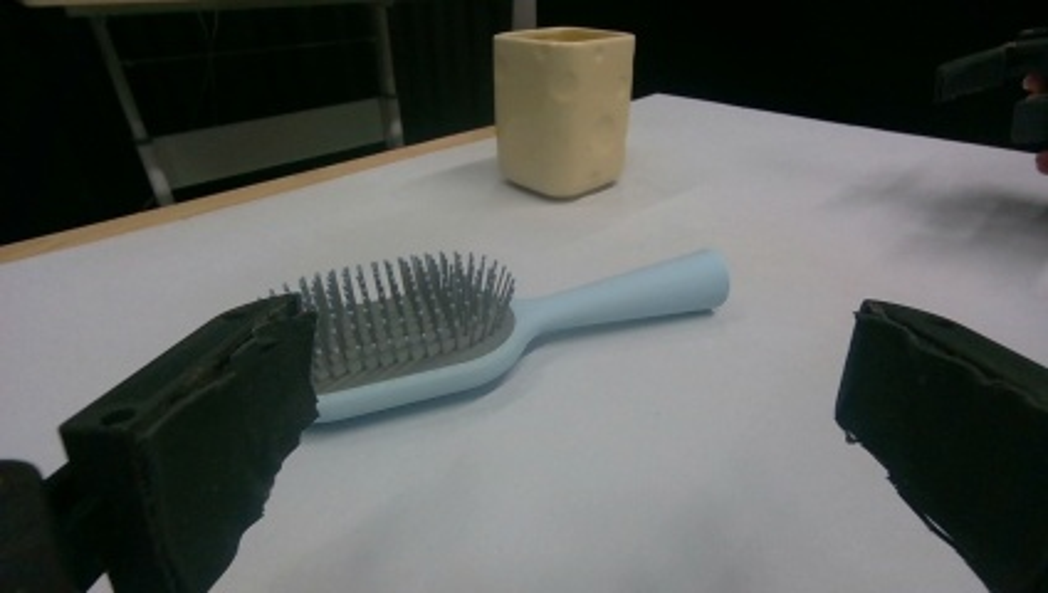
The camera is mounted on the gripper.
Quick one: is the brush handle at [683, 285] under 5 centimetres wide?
Yes
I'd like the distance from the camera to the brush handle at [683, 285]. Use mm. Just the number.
261
